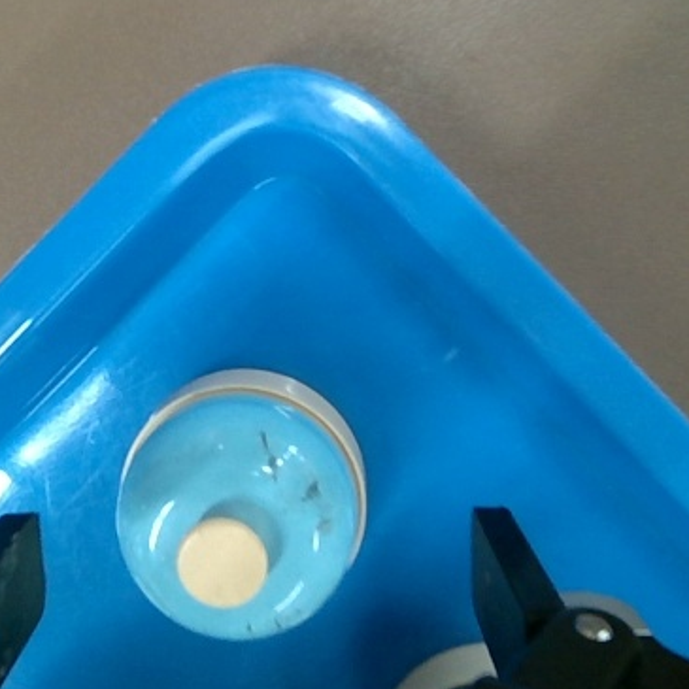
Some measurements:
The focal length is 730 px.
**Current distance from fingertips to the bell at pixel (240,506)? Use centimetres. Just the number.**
0.7

